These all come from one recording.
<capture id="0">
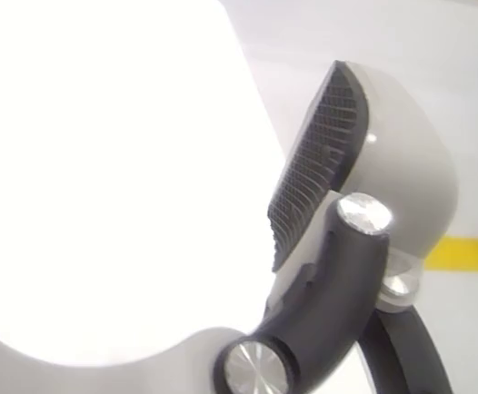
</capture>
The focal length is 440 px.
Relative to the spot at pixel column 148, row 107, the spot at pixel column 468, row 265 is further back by 1023 millimetres.
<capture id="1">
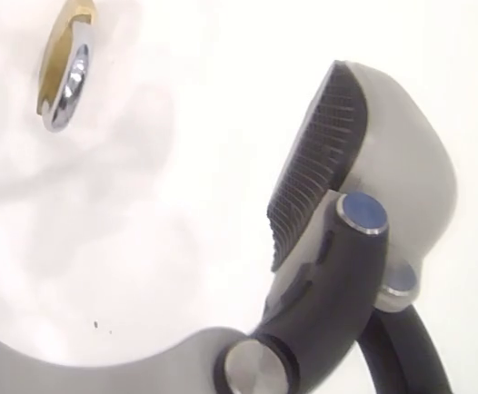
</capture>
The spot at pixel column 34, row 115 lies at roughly 180 millimetres from the camera.
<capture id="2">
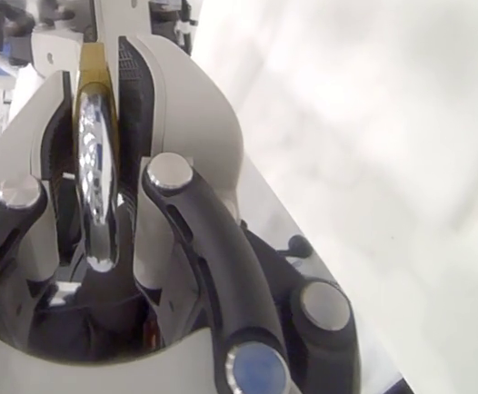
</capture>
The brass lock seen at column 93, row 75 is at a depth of 104 millimetres.
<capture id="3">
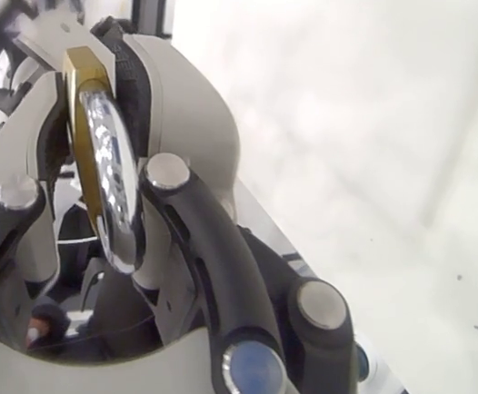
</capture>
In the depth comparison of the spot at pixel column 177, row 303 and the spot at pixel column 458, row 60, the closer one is the spot at pixel column 177, row 303.
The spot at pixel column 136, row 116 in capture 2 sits 109 millimetres from the camera.
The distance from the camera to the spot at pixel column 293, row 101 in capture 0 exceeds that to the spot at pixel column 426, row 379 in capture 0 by 1418 millimetres.
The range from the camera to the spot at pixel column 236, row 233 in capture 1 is 265 millimetres.
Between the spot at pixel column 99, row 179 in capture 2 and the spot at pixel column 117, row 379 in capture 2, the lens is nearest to the spot at pixel column 117, row 379 in capture 2.
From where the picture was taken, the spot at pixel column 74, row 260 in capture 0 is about 288 millimetres away.
